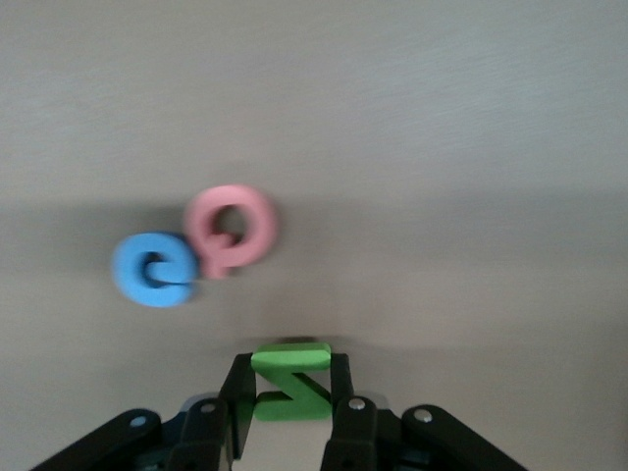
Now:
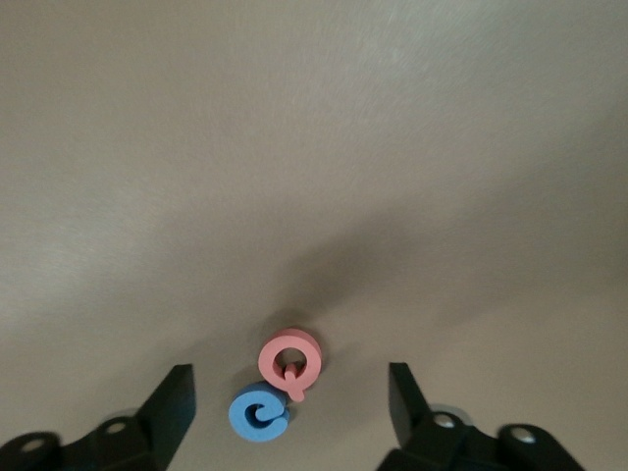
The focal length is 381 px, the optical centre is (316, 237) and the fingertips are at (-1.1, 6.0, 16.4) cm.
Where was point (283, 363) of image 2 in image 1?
[219, 227]
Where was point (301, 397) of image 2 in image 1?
[219, 276]
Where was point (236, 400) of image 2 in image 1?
[136, 236]
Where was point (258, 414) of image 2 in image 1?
[154, 268]
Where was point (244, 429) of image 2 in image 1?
[126, 276]
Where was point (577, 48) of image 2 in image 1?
out of view
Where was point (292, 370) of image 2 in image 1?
[226, 238]
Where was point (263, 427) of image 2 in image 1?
[151, 287]
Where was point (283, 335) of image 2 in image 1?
[241, 186]
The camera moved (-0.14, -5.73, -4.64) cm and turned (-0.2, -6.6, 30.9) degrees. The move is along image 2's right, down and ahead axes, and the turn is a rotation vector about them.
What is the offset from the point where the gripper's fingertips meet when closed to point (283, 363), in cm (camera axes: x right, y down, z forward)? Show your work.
Match in image 1: (219, 227)
Lens distortion: small
Without the rotation = (219, 227) rotated by (0.2, 6.6, -30.9) degrees = (271, 265)
Parallax in y = 265 - 363 = -98 px
Pixels from centre = 265 - 237 = 28 px
Depth = (focal length * move down - pixels from centre * move ahead) / parallax = (381 * (-5.73) - 28 * (-4.64)) / (-98) = (-2183.13 - (-129.92)) / (-98) = -2053.21 / (-98) = 21.0 cm
Right of the camera = (x - centre x) * depth / focal length = (283 - 316) * 21.0 / 381 = -1.8 cm
Down from the camera = (y - centre y) * depth / focal length = (363 - 237) * 21.0 / 381 = 6.9 cm
From the fingertips = (right, down, depth) - fingertips = (-1.8, 6.9, 21.0) - (-1.1, 6.0, 16.4) = (-0.7, 0.9, 4.6) cm
Between the fingers? no
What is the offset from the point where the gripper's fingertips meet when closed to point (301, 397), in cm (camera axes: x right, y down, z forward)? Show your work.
Match in image 1: (219, 276)
Lens distortion: small
Without the rotation = (219, 276) rotated by (0.2, 6.6, -30.9) degrees = (295, 306)
Parallax in y = 306 - 397 = -91 px
Pixels from centre = 306 - 237 = 69 px
Depth = (focal length * move down - pixels from centre * move ahead) / parallax = (381 * (-5.73) - 69 * (-4.64)) / (-91) = (-2183.13 - (-320.16)) / (-91) = -1862.97 / (-91) = 20.5 cm
Right of the camera = (x - centre x) * depth / focal length = (301 - 316) * 20.5 / 381 = -0.8 cm
Down from the camera = (y - centre y) * depth / focal length = (397 - 237) * 20.5 / 381 = 8.6 cm
From the fingertips = (right, down, depth) - fingertips = (-0.8, 8.6, 20.5) - (-1.1, 6.0, 16.4) = (0.3, 2.6, 4.1) cm
Between the fingers? no
